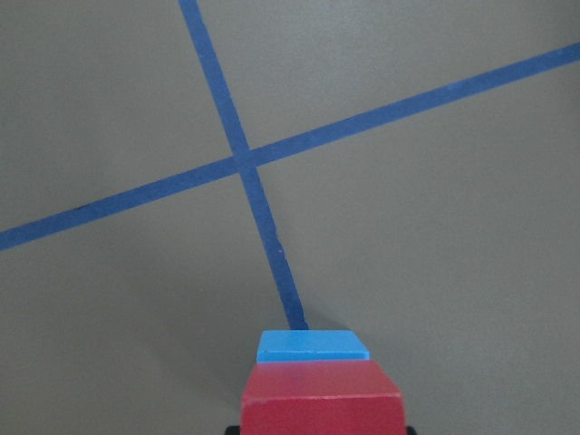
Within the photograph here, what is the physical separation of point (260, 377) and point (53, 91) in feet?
0.646

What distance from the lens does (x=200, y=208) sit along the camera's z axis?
234mm

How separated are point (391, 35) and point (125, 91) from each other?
155mm

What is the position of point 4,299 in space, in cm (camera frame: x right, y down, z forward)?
(-15.7, 4.4, 22.9)

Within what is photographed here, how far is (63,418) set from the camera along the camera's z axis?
226 mm

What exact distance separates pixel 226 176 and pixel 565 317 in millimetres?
204

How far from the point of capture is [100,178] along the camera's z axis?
0.767 ft

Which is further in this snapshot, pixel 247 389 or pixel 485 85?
pixel 485 85

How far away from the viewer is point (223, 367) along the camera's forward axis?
0.750ft

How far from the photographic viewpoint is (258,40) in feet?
0.786

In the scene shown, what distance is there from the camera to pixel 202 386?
228 millimetres

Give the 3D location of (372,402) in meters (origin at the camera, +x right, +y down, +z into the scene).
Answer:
(0.027, 0.059, 0.135)

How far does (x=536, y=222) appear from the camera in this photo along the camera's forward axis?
0.772 ft

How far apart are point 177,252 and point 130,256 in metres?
0.026

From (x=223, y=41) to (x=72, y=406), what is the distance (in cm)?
21.8

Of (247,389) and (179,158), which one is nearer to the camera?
(247,389)

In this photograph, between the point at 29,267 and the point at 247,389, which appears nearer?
the point at 247,389

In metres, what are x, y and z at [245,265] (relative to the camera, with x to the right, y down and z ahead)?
(-0.025, 0.025, 0.232)

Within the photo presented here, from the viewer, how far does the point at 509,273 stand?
0.766ft

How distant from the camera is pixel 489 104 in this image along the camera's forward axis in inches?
9.45

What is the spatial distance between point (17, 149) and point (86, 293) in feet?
0.294
